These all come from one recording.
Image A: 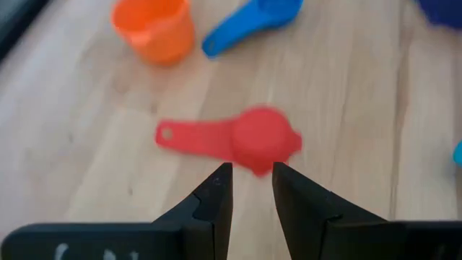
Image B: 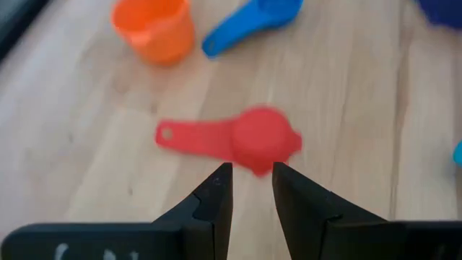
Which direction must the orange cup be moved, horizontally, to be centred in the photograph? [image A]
right
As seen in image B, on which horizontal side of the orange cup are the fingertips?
right
